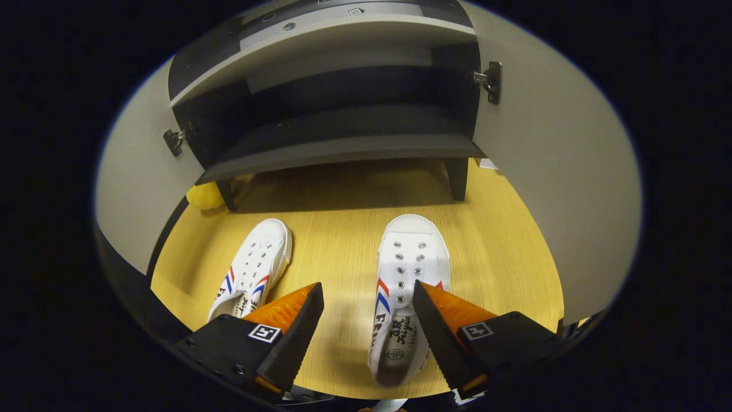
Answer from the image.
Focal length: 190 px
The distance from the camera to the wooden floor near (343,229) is 0.264 m.
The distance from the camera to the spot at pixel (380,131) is 0.234 m.
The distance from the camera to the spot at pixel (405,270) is 0.174 m.
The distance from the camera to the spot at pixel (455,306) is 0.095 m.
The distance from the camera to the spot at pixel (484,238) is 0.221 m.
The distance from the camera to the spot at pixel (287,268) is 0.225 m.
